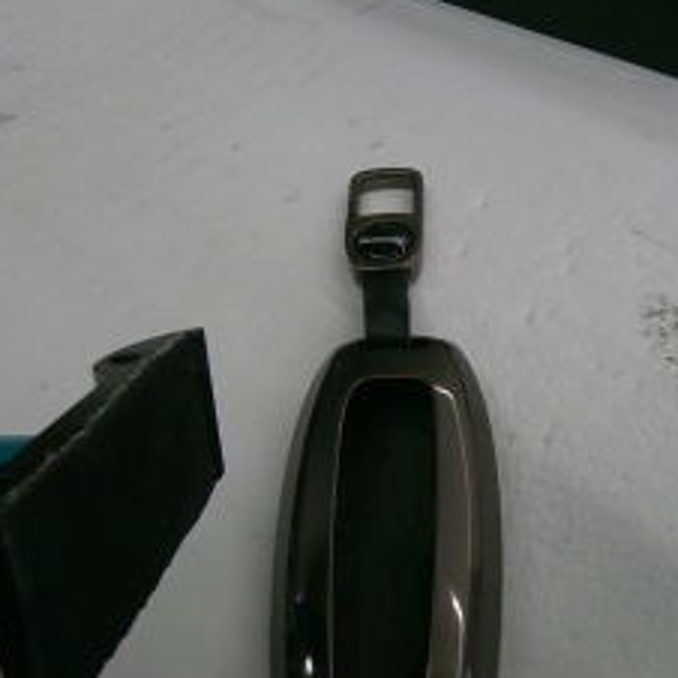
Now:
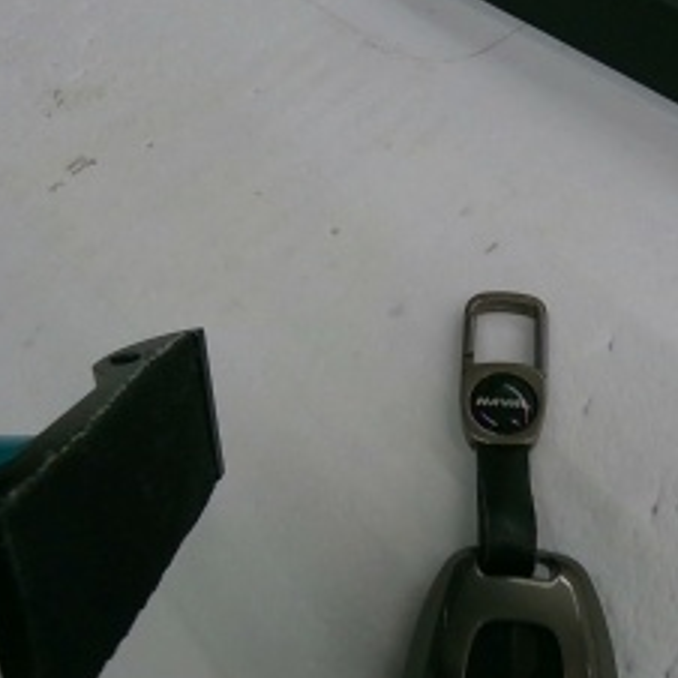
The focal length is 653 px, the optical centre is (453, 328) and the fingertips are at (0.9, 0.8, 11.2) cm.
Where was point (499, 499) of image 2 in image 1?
[380, 304]
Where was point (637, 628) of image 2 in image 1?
[517, 406]
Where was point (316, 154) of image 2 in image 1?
[218, 94]
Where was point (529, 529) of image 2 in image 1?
[406, 322]
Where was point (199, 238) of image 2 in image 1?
[111, 162]
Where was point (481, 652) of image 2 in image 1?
[358, 424]
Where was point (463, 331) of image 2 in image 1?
[349, 200]
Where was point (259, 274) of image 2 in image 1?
[166, 183]
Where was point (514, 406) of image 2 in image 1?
[393, 242]
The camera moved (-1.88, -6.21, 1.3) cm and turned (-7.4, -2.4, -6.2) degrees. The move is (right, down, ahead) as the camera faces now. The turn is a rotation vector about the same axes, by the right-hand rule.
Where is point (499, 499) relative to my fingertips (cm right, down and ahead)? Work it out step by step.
Match in image 1: (380, 304)
Lens distortion: small
Without the rotation = (380, 304) rotated by (7.4, 2.4, 6.2) degrees = (414, 213)
Disparity in y = 213 - 499 = -286 px
Pixels from centre = 213 - 328 = -115 px
Depth = (focal length * move down - pixels from centre * move ahead) / disparity = (653 * (-6.21) - (-115) * 1.3) / (-286) = (-4055.13 - (-149.5)) / (-286) = -3905.63 / (-286) = 13.7 cm
Right of the camera = (x - centre x) * depth / focal length = (499 - 453) * 13.7 / 653 = 1.0 cm
Down from the camera = (y - centre y) * depth / focal length = (499 - 328) * 13.7 / 653 = 3.6 cm
Offset = (right, down, depth) - fingertips = (1.0, 3.6, 13.7) - (0.9, 0.8, 11.2) = (0.1, 2.8, 2.5) cm
Is that point where the fingertips would close? no
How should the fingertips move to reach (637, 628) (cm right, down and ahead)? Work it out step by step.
Match in image 1: (517, 406)
Lens distortion: small
Without the rotation = (517, 406) rotated by (7.4, 2.4, 6.2) degrees = (540, 330)
Disparity in y = 330 - 628 = -298 px
Pixels from centre = 330 - 328 = 2 px
Depth = (focal length * move down - pixels from centre * move ahead) / disparity = (653 * (-6.21) - 2 * 1.3) / (-298) = (-4055.13 - 2.6) / (-298) = -4057.73 / (-298) = 13.6 cm
Right of the camera = (x - centre x) * depth / focal length = (637 - 453) * 13.6 / 653 = 3.8 cm
Down from the camera = (y - centre y) * depth / focal length = (628 - 328) * 13.6 / 653 = 6.2 cm
Offset = (right, down, depth) - fingertips = (3.8, 6.2, 13.6) - (0.9, 0.8, 11.2) = (2.9, 5.4, 2.4) cm
Is that point where the fingertips would close? no
